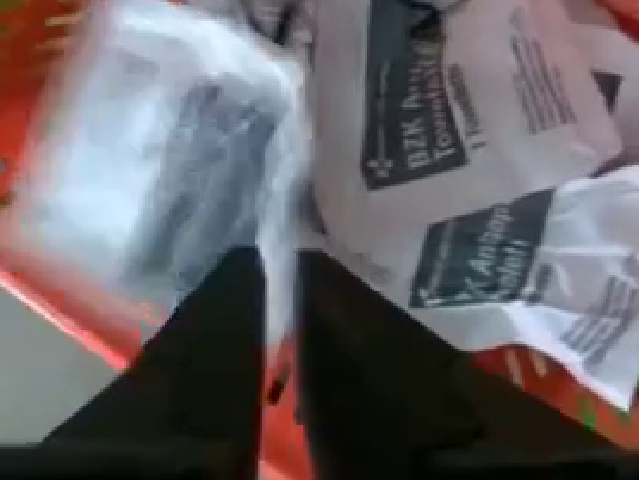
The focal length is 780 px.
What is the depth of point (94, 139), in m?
0.128
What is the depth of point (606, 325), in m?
0.134
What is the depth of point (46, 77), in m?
0.176
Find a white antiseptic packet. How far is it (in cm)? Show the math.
Pixel: (160, 182)
Edges: (133, 302), (238, 27)
Size in pixels = sqrt((238 - 133)^2 + (302 - 27)^2) = 294 px
Actual size ≈ 4.7 cm
Distance = focal length * actual size / size in pixels = 780 * 4.7 / 294 = 12.5 cm
